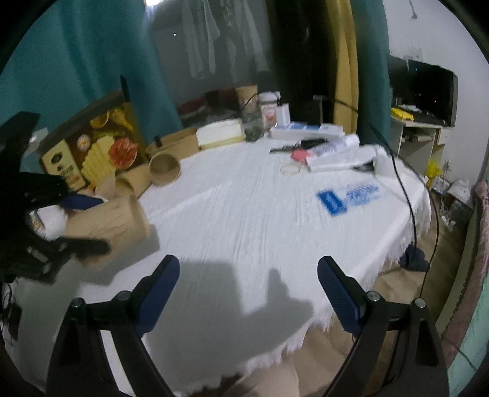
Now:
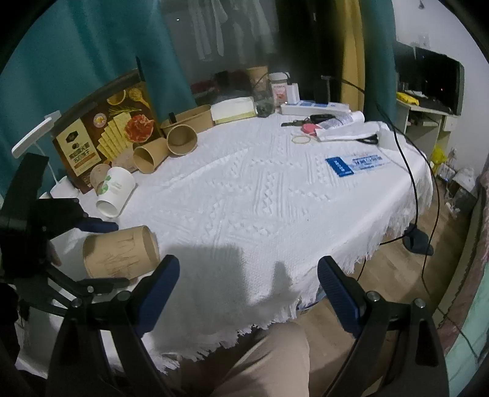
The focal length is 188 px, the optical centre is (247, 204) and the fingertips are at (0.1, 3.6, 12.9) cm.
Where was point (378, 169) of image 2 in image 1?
[374, 204]
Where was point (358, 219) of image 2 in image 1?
[349, 269]
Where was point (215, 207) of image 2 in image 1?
[194, 253]
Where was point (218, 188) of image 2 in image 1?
[197, 229]
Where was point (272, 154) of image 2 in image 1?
[258, 188]
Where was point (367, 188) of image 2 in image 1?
[361, 229]
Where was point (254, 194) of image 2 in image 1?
[236, 238]
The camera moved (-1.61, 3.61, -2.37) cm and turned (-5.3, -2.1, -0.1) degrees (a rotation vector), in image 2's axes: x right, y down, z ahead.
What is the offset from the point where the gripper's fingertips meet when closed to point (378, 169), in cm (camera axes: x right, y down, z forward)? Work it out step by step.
Match in image 1: (374, 204)
Lens distortion: too large to triangulate
Depth by eye: about 25.1 cm
Right of the camera: about 21.7 cm
Down from the camera: about -5.7 cm
From the fingertips = (right, down, depth) - fingertips = (21.7, -5.7, 25.1) - (0.1, 3.6, 12.9) = (21.6, -9.3, 12.2) cm
Between the fingers? no
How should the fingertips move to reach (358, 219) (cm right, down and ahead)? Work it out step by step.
Match in image 1: (349, 269)
Lens distortion: too large to triangulate
Depth by eye: about 20.2 cm
Right of the camera: about 13.6 cm
Down from the camera: about 1.8 cm
From the fingertips = (right, down, depth) - fingertips = (13.6, 1.8, 20.2) - (0.1, 3.6, 12.9) = (13.5, -1.8, 7.3) cm
Between the fingers? no
